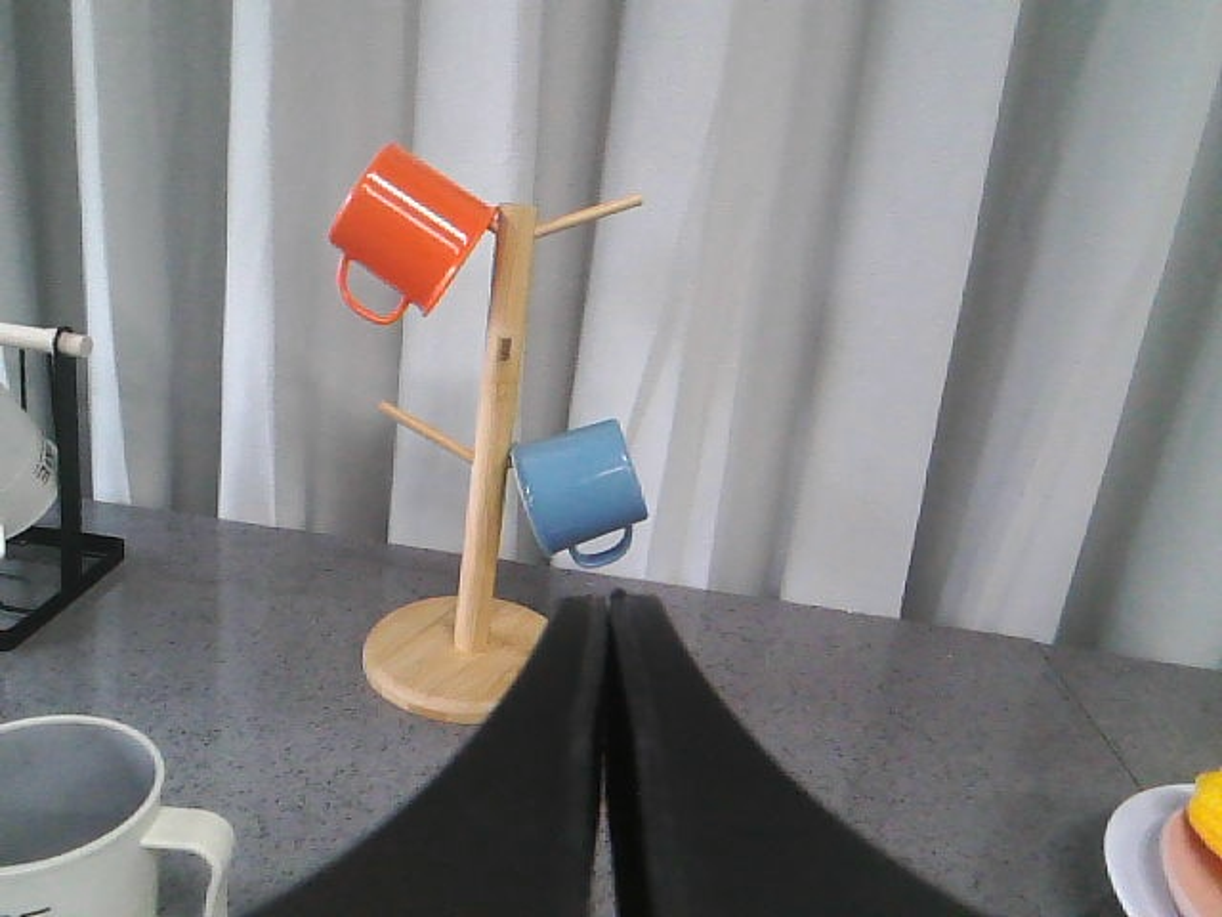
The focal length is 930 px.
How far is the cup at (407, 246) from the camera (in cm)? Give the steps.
True size ~ 6.9 cm
Endpoints: (344, 203), (452, 278)
Apparent size = sqrt((452 - 344)**2 + (278 - 203)**2) = 131 px
Distance from the camera = focal length * true size / apparent size = 930 * 6.9 / 131 = 49.0 cm
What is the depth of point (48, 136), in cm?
70.4
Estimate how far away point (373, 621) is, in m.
0.62
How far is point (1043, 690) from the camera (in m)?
0.66
